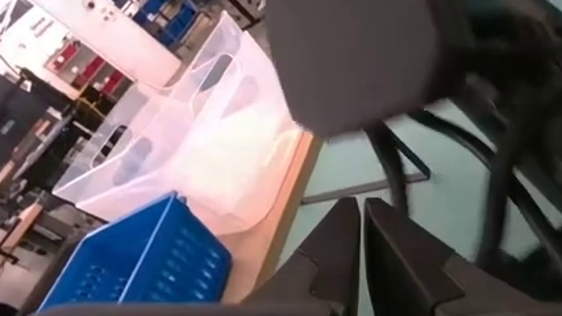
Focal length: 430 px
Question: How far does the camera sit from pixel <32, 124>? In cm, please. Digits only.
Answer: 305

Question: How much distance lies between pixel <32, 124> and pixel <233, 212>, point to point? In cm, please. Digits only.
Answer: 321

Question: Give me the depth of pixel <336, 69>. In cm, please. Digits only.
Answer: 13

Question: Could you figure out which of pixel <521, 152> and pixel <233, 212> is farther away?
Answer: pixel <233, 212>

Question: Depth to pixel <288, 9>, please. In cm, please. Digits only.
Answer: 14

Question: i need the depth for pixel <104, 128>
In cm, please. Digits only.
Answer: 44

